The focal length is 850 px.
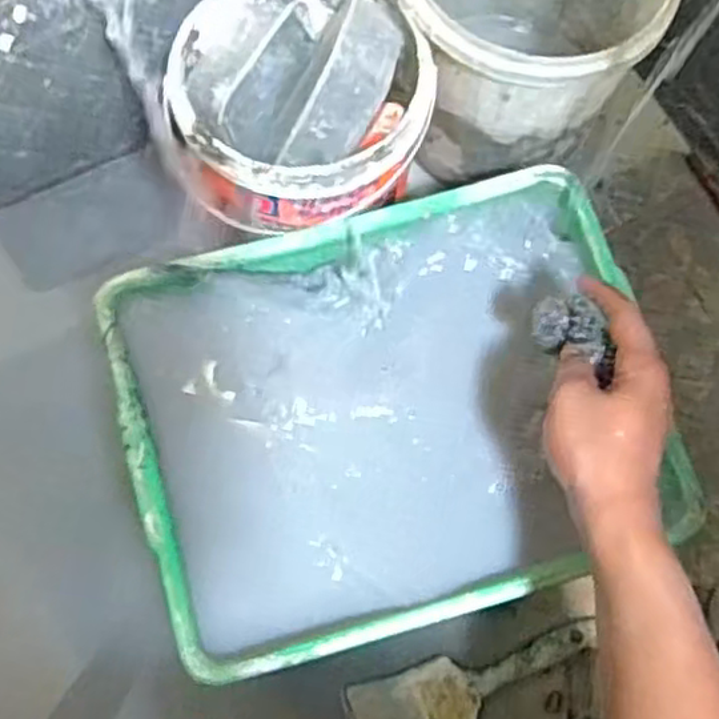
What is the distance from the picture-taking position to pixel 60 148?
74.4 cm

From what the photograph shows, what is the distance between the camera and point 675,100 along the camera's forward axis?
799mm

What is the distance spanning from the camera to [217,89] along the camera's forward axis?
2.091ft

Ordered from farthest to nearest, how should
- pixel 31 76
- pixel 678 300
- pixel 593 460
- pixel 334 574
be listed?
pixel 678 300, pixel 31 76, pixel 334 574, pixel 593 460

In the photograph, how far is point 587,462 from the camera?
466 mm

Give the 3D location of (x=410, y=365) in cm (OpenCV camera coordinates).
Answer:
(3.9, 0.6, 64.7)

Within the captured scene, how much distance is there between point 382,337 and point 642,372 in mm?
218

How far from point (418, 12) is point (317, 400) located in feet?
0.946

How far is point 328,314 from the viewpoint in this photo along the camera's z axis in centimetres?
65.4

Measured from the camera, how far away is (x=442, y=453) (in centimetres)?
62.1

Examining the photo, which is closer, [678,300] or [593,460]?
[593,460]

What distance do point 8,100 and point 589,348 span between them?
47.6 centimetres

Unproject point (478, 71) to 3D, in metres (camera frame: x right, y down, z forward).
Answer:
(0.085, -0.205, 0.629)

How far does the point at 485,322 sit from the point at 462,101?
172mm

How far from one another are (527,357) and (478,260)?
0.281ft

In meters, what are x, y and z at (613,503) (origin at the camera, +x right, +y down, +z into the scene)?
(0.137, 0.079, 0.452)

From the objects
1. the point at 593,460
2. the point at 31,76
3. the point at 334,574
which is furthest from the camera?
the point at 31,76

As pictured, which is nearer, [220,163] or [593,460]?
[593,460]

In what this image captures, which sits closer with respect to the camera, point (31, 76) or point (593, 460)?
point (593, 460)

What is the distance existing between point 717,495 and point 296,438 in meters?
0.371

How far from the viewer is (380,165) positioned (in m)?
0.619

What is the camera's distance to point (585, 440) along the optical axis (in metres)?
0.474

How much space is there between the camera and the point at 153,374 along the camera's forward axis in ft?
2.061
